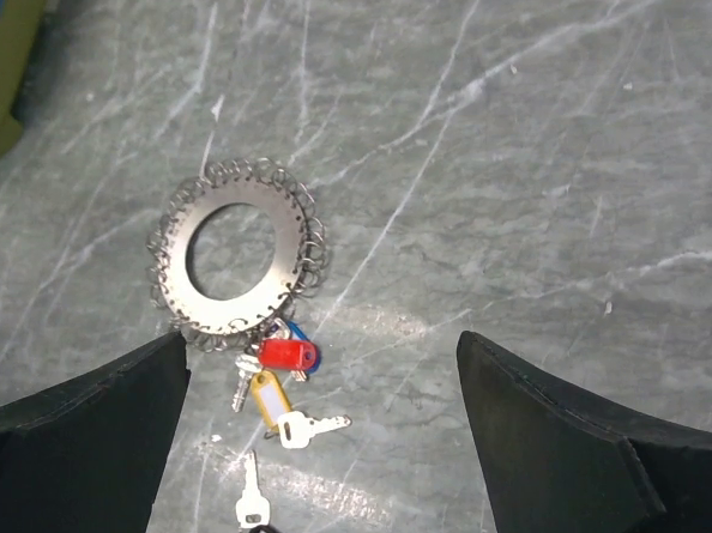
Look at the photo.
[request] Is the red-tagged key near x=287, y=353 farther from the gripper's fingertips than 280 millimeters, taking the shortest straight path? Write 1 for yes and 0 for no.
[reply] 0
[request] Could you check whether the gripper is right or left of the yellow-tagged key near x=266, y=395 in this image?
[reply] Right.
